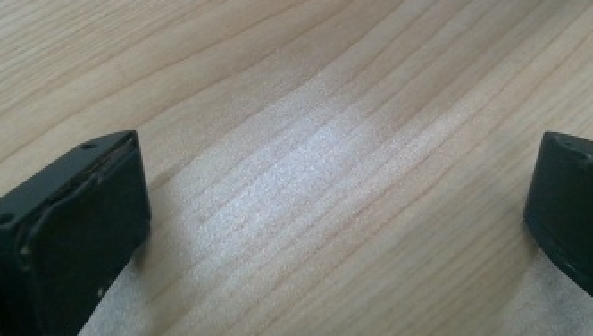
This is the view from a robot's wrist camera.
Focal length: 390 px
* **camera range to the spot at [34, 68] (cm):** 11.5
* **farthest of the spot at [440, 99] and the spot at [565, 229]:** spot at [440, 99]
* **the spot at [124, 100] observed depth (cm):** 11.0
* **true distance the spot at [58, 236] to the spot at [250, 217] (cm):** 4.4
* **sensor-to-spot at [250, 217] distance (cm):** 9.8
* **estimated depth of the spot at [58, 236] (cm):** 6.3
